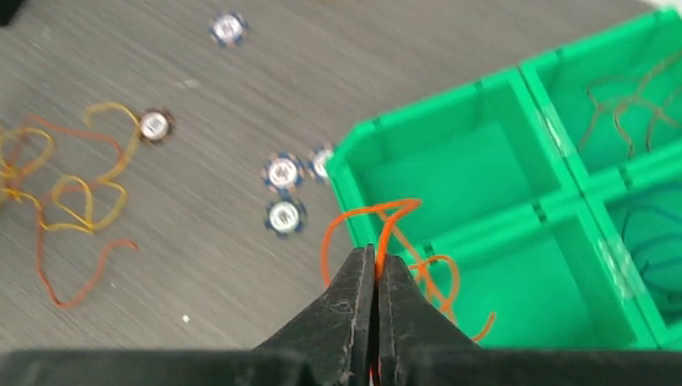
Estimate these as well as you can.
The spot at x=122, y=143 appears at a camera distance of 563 mm.
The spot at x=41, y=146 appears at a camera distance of 578 mm.
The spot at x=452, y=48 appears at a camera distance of 532 mm.
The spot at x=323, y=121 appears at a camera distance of 532 mm.
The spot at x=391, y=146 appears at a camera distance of 474 mm.
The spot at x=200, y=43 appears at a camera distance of 584 mm.
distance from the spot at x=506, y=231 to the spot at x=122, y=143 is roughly 395 mm
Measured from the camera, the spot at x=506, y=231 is 391 mm away.
